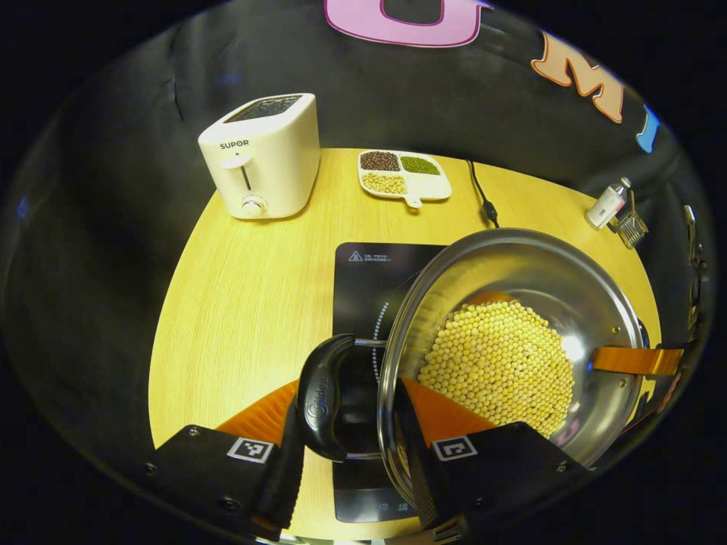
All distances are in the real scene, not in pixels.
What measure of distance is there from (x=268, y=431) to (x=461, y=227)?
35.3cm

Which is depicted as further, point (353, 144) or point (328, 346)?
point (353, 144)

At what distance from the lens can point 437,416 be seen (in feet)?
0.28

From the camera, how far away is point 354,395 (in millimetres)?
167

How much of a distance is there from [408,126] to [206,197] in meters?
0.48

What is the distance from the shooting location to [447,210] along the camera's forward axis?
352 millimetres

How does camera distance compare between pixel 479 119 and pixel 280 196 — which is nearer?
pixel 280 196

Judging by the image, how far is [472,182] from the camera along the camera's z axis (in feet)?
1.34

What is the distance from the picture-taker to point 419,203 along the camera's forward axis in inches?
13.12

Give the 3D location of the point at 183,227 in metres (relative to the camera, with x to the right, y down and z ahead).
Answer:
(-0.412, -0.121, 0.437)

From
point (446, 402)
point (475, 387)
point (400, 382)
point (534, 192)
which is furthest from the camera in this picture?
point (534, 192)

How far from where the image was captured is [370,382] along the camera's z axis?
0.567 ft

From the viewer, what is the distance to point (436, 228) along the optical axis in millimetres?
328

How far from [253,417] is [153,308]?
0.49 metres

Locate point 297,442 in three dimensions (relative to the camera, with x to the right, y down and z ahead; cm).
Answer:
(-2.7, 8.2, 7.6)

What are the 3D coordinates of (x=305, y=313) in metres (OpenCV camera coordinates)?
(-0.060, 0.049, 0.242)

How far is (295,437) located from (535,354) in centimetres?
21.1

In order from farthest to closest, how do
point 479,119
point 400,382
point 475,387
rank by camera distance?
point 479,119 → point 475,387 → point 400,382

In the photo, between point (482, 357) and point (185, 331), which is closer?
point (482, 357)

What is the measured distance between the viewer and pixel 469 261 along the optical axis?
0.16 meters

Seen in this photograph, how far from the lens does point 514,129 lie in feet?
1.12

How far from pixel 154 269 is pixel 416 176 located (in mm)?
561

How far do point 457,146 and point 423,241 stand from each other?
29.6 cm
